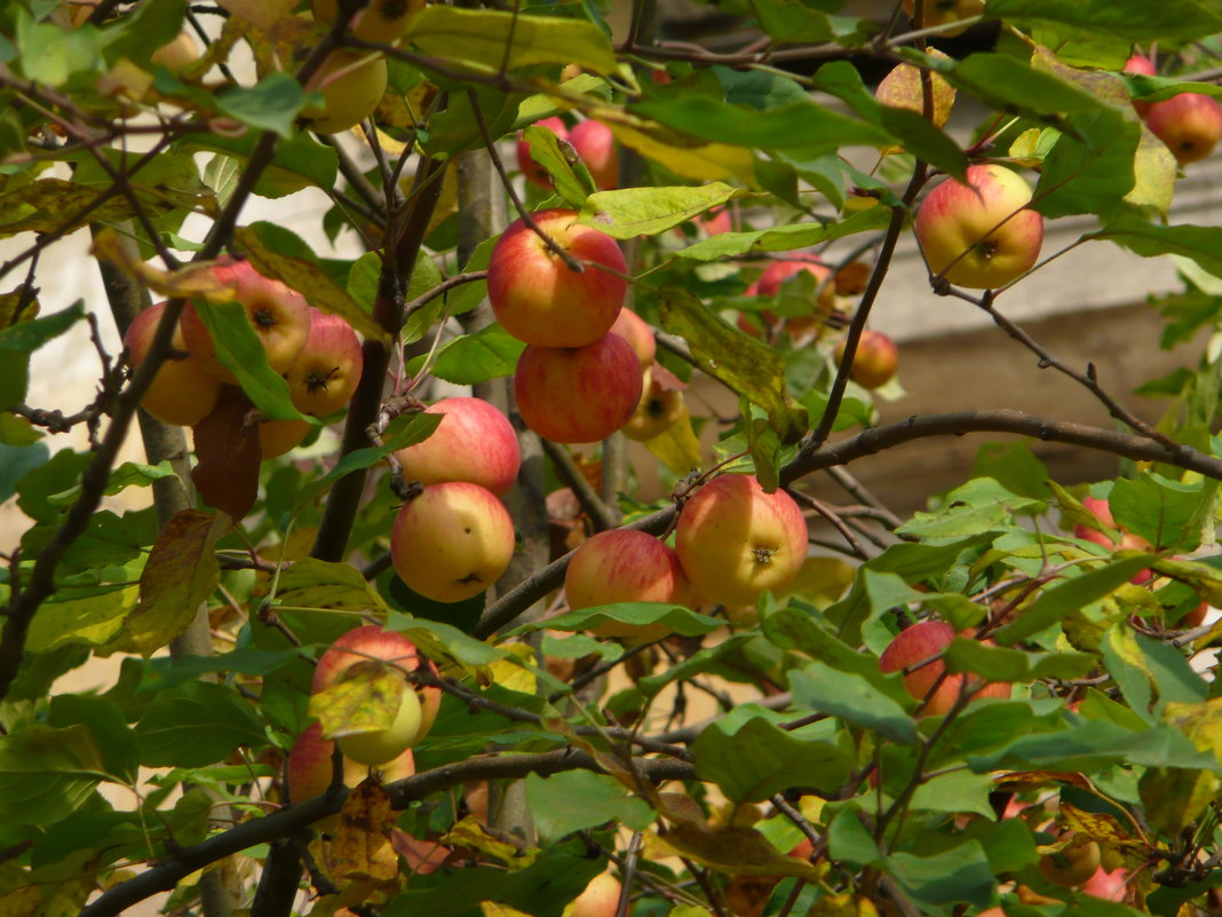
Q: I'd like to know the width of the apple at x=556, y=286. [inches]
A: Looks like 2.3 inches.
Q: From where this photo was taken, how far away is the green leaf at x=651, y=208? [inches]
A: Estimated at 33.6 inches.
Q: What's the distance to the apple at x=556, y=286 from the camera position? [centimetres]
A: 85.6 centimetres or so.
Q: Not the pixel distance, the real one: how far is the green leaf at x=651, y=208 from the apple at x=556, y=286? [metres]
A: Roughly 0.052 metres in a straight line.
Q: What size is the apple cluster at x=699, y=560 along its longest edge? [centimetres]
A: I make the apple cluster at x=699, y=560 about 11.2 centimetres.
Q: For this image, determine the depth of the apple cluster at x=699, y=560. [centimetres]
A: 91.3 centimetres from the camera.
